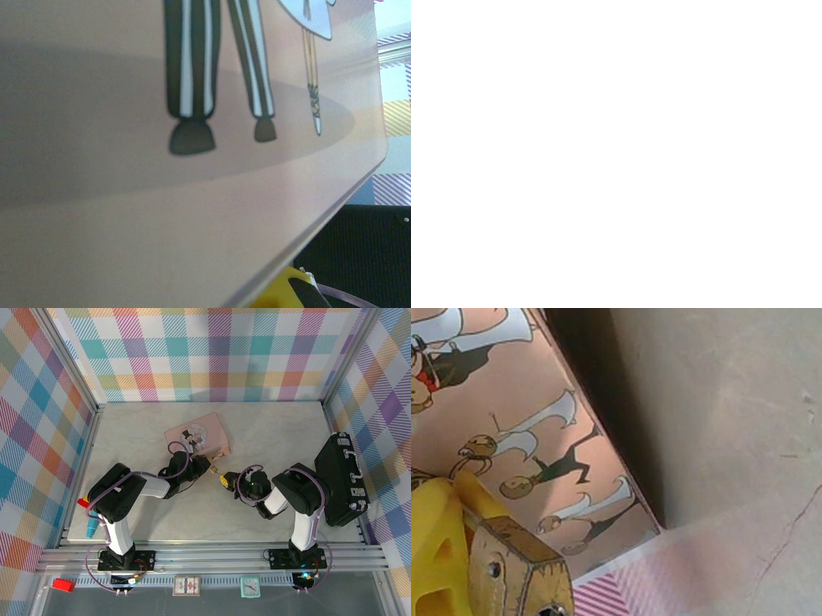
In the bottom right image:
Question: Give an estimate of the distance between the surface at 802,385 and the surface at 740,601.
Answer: 108 mm.

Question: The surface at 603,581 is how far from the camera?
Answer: 743 mm.

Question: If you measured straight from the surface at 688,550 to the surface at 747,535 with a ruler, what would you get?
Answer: 78 mm.

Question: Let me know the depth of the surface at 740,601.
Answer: 191 mm.

